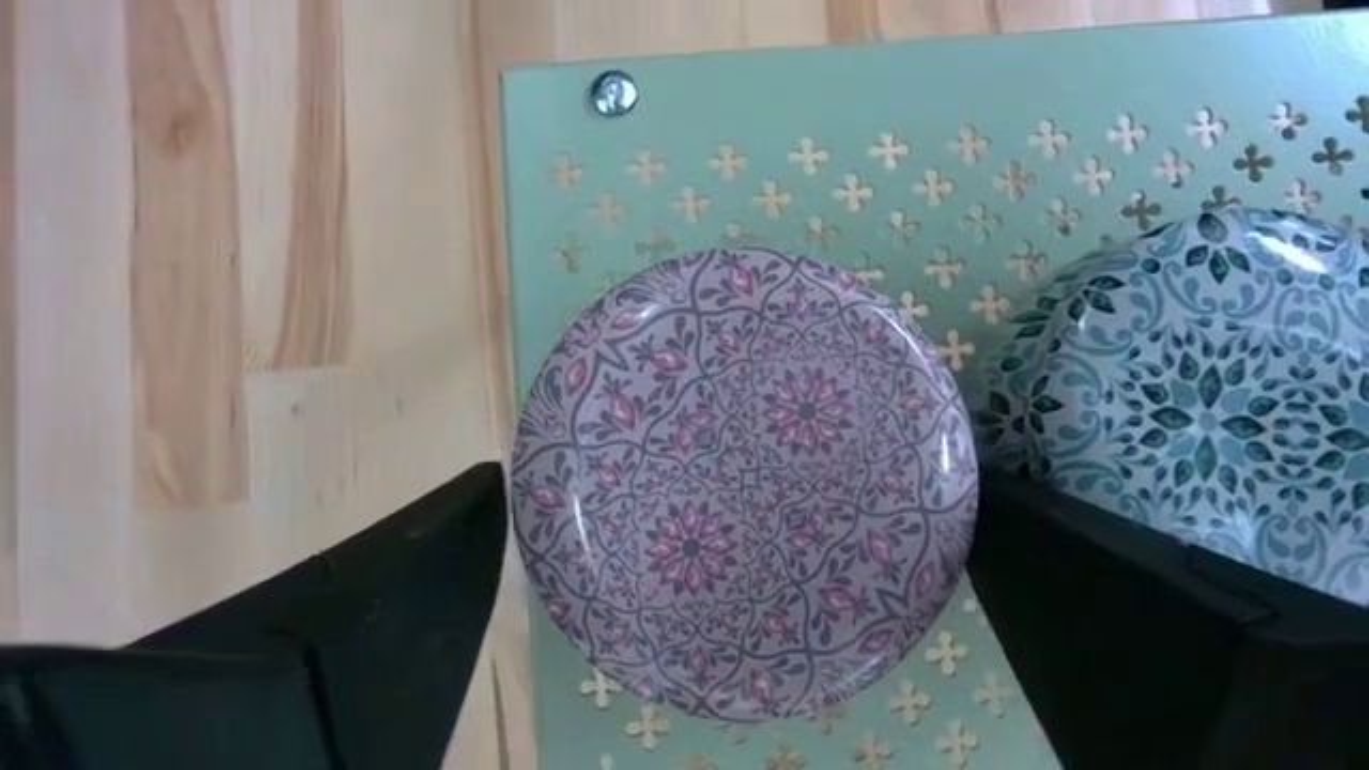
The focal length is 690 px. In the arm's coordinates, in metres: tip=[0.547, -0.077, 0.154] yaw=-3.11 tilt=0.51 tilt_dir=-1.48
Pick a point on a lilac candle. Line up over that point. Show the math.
Lilac candle: at (745, 482)
Spot straight below the gripper: (746, 495)
Offset right in the picture ≈ -0.001 m
Offset up in the picture ≈ 0.002 m
Picture right, in the arm's axes = (cos(yaw), sin(yaw)) = (cos(-3.11), sin(-3.11)) = (-1.000, -0.032)
Picture up, in the arm's axes = (-sin(yaw), cos(yaw)) = (0.032, -1.000)
Move = offset right * picture right + offset up * picture up = -0.001 * (-1.000, -0.032) + 0.002 * (0.032, -1.000) = (0.001, -0.002) m
Target = tip + move = (0.547, -0.077) + (0.001, -0.002) = (0.548, -0.079) m
Length of the move = sqrt(0.001^2 + (-0.002)^2) = 0.002 m
Lined up before the move (within 0.02 m)? 0.002 < 0.02, so yes
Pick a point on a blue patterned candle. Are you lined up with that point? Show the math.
Blue patterned candle: at (1198, 407)
Spot straight below the gripper: (746, 495)
Offset right in the picture ≈ 0.057 m
Offset up in the picture ≈ 0.011 m
Picture right, in the arm's axes = (cos(yaw), sin(yaw)) = (cos(-3.11), sin(-3.11)) = (-1.000, -0.032)
Picture up, in the arm's axes = (-sin(yaw), cos(yaw)) = (0.032, -1.000)
Move = offset right * picture right + offset up * picture up = 0.057 * (-1.000, -0.032) + 0.011 * (0.032, -1.000) = (-0.057, -0.013) m
Target = tip + move = (0.547, -0.077) + (-0.057, -0.013) = (0.490, -0.090) m
Length of the move = sqrt((-0.057)^2 + (-0.013)^2) = 0.058 m
Lined up (within 0.02 m)? 0.058 >= 0.02, so no
